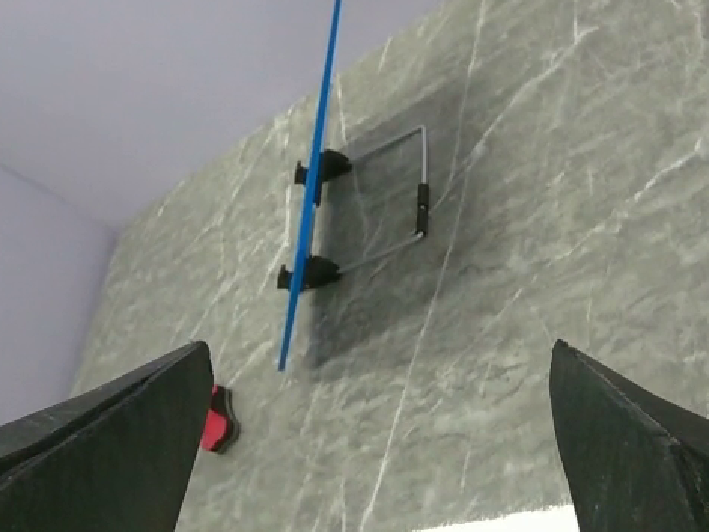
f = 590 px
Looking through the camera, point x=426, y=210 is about 56.6 centimetres away.
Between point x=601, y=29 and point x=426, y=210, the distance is 22.6 centimetres.
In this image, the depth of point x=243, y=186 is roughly 85.7 centimetres.
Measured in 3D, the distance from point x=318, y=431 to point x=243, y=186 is 43.7 centimetres.
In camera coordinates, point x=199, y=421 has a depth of 14.4 centimetres.
